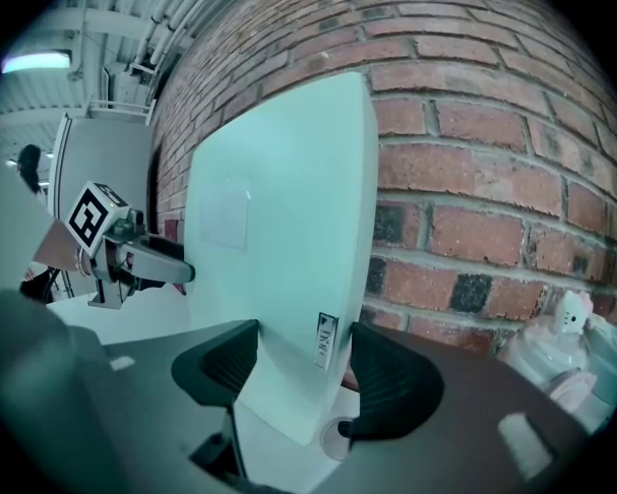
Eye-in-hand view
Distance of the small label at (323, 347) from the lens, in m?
0.076 m

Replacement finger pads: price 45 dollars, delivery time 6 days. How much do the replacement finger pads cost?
The replacement finger pads cost 45 dollars.

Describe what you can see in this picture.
A gripper's dark fingers reach toward a large, pale, flat-sided object standing in front of a red brick wall. On the left is another gripper or robot arm with a black and white square marker on it, and on the right are some pale objects, one with a small animal-like figure on top. Pipes and a bright light can be seen up at the ceiling.

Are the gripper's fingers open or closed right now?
The gripper is open, with a gap between its two dark fingers.

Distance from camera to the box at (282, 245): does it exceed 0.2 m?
no

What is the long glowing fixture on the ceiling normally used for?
It is normally used to light up the room.

